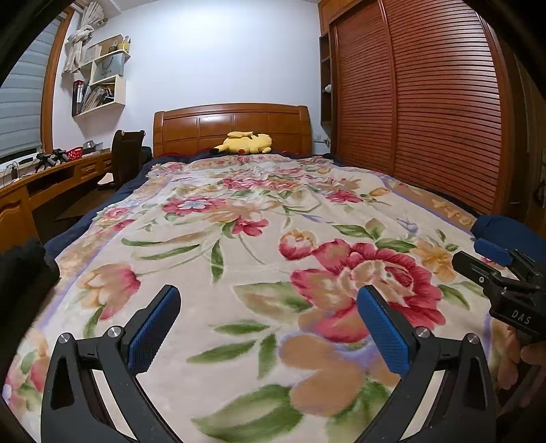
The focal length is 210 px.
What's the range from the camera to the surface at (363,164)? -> ~1.26 m.
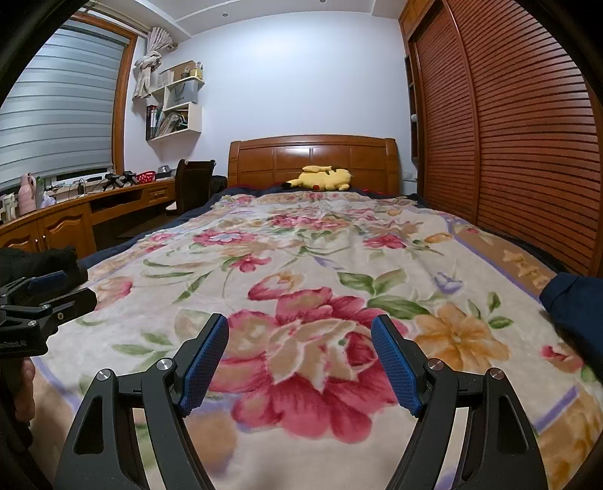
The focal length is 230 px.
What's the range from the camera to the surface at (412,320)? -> ~0.23 m.
